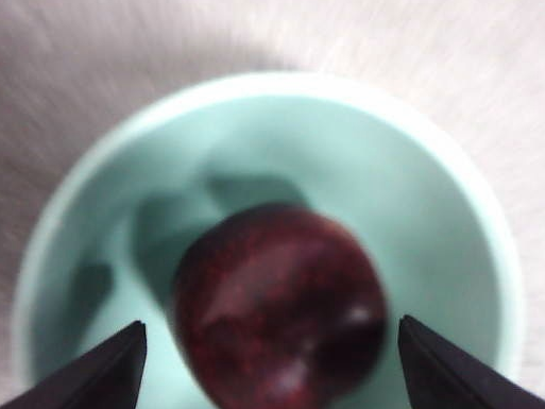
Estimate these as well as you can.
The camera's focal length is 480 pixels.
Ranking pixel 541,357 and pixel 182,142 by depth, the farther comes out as pixel 541,357.
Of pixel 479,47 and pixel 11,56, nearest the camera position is pixel 11,56.
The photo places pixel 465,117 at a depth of 177mm.
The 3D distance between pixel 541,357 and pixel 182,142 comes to 159mm.
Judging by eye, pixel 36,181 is 155mm from the camera.
